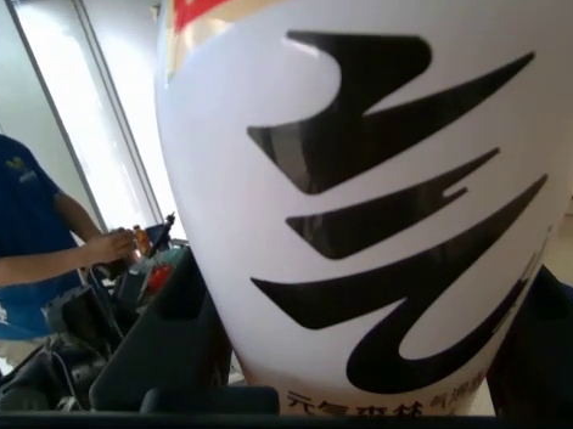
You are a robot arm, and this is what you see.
How far is the spot at (172, 353) from where the picture was taken?
Answer:
7.4 centimetres.
How far apart, point to point, are the spot at (172, 353) and the spot at (531, 246)?
Answer:
6.4 centimetres.
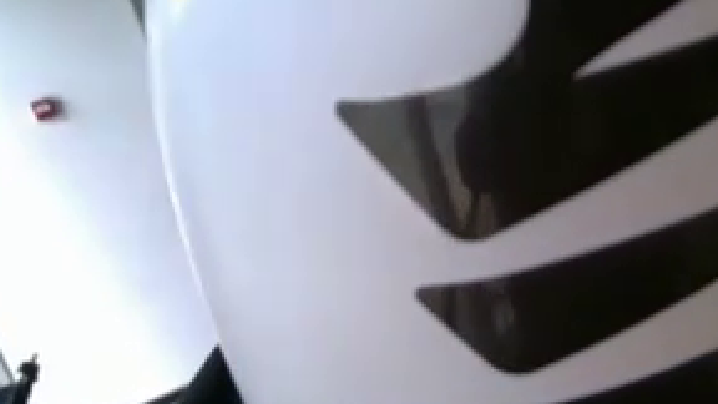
How far is the spot at (208, 38) from where the picture was taken?
Answer:
5.8 centimetres.
How far apart, point to point, are the spot at (659, 352) and the spot at (345, 385)?
Answer:
2.4 centimetres.
